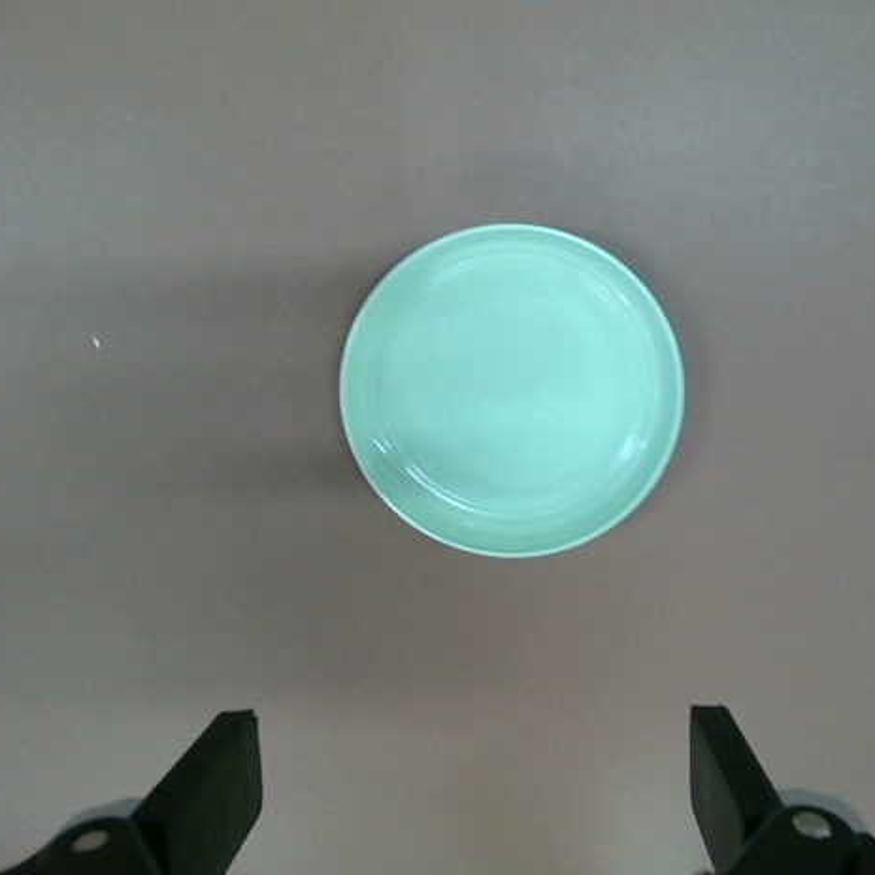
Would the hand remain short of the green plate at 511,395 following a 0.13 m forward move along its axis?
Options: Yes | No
Yes
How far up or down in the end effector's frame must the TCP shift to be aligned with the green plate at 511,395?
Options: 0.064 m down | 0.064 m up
0.064 m up
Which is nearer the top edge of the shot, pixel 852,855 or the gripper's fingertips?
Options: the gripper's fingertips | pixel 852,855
the gripper's fingertips
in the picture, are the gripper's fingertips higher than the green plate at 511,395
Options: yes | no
no
